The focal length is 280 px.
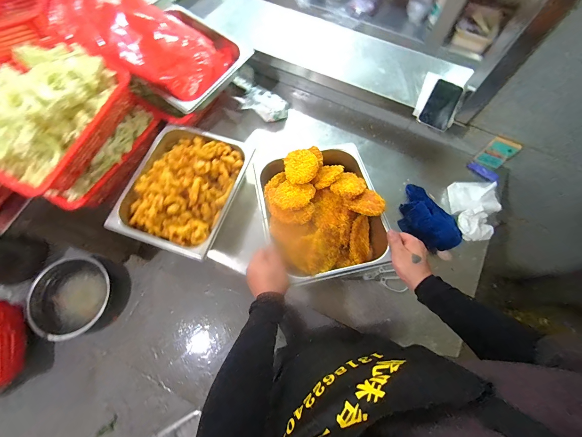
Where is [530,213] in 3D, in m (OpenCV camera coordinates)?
(0.836, -0.019, 0.970)

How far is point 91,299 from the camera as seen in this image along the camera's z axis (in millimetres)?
1429

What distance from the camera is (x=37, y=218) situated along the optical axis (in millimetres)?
1269

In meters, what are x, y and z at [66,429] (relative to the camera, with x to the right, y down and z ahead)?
(-1.029, 0.965, 1.275)

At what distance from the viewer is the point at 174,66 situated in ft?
2.365

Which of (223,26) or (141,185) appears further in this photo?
(223,26)

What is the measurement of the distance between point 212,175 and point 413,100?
0.585 m

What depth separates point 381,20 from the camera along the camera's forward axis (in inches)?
80.71

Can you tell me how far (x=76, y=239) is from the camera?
4.459 ft

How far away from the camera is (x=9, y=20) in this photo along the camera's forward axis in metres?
0.916

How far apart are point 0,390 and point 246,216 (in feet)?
4.926

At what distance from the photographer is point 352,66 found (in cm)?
83.0

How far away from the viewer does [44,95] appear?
22.83 inches

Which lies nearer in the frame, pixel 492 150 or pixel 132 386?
pixel 492 150

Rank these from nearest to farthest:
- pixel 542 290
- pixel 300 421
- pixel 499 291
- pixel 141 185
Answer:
pixel 300 421 → pixel 141 185 → pixel 542 290 → pixel 499 291

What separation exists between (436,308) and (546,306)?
126.0cm

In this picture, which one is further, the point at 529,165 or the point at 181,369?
the point at 181,369

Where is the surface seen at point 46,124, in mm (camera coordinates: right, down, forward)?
(-509, -197, 581)

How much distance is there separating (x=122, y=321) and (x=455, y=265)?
5.003 feet

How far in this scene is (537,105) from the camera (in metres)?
0.643

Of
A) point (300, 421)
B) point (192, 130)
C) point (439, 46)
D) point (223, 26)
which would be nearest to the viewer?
point (300, 421)

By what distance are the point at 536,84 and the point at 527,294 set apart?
117.6cm

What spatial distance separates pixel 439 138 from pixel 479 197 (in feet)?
0.703
